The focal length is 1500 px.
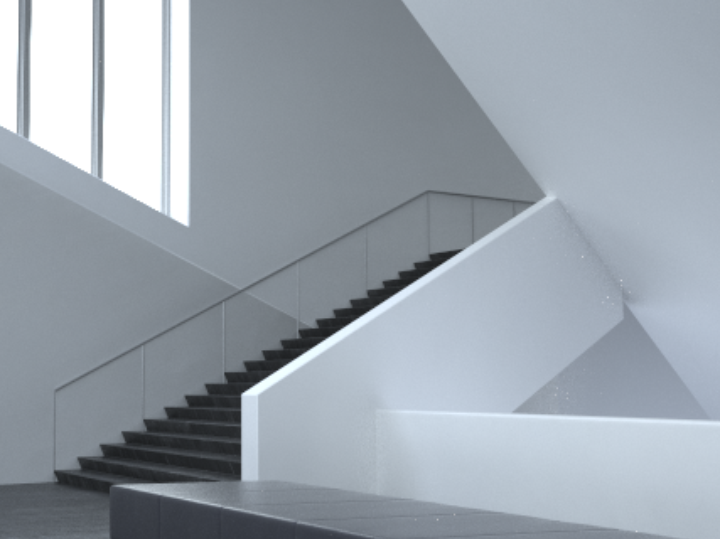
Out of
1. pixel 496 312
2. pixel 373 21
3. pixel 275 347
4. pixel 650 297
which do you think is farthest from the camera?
pixel 373 21

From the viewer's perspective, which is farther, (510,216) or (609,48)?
(510,216)

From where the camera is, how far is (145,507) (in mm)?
11168

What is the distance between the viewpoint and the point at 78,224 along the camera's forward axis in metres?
21.1

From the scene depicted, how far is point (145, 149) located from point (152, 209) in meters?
1.22

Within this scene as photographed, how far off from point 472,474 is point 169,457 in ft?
18.2

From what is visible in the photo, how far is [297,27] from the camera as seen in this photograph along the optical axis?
79.5 feet

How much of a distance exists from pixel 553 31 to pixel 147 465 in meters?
7.65

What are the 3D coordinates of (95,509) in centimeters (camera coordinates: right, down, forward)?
(-288, 261, 1623)

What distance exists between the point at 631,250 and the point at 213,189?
6.90 metres

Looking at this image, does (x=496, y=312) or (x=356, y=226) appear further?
(x=356, y=226)

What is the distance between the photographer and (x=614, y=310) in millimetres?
20247

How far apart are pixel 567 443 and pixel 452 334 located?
4406 millimetres

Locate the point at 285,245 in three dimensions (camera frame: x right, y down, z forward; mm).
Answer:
(-1187, -392, 23779)

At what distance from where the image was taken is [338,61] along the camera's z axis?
977 inches

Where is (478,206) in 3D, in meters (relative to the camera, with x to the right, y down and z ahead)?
(2.09, -1.14, 26.96)

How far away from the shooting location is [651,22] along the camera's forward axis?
13.5 metres

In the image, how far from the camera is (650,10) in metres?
13.3

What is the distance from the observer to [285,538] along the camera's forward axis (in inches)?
354

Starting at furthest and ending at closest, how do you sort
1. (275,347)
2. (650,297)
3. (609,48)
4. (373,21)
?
(373,21) > (275,347) > (650,297) > (609,48)

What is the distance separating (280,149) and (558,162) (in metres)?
6.81

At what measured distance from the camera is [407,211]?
25.7 m

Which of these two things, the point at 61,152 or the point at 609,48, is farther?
the point at 61,152
